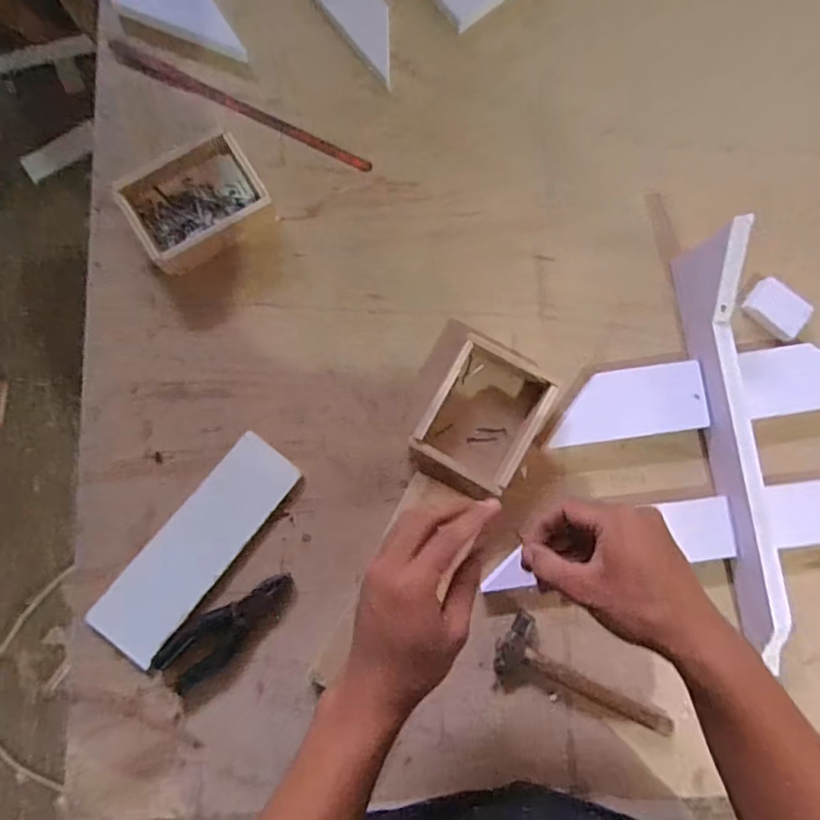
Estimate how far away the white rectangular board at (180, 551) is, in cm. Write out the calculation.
Opposite edges: (277, 451), (113, 647)
Real size across the line of sight ≈ 25.1 cm
Apparent size = √((277 − 113)² + (647 − 451)²) = 256 px
Focal length ≈ 550 px
Distance = focal length × real size ÷ apparent size = 550 × 25.1 ÷ 256 = 53.9 cm
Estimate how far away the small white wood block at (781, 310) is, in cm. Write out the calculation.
Opposite edges: (751, 288), (803, 329)
Real size across the line of sight ≈ 7.2 cm
Apparent size = √((803 − 751)² + (329 − 288)²) = 66 px
Distance = focal length × real size ÷ apparent size = 550 × 7.2 ÷ 66 = 60.0 cm
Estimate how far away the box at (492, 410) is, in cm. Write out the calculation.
Opposite edges: (505, 346), (433, 479)
Real size across the line of sight ≈ 15.2 cm
Apparent size = √((505 − 433)² + (479 − 346)²) = 151 px
Distance = focal length × real size ÷ apparent size = 550 × 15.2 ÷ 151 = 55.4 cm
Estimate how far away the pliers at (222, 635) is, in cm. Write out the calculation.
Opposite edges: (170, 685), (290, 573)
Real size across the line of sight ≈ 16.3 cm
Apparent size = √((290 − 170)² + (685 − 573)²) = 164 px
Distance = focal length × real size ÷ apparent size = 550 × 16.3 ÷ 164 = 54.7 cm
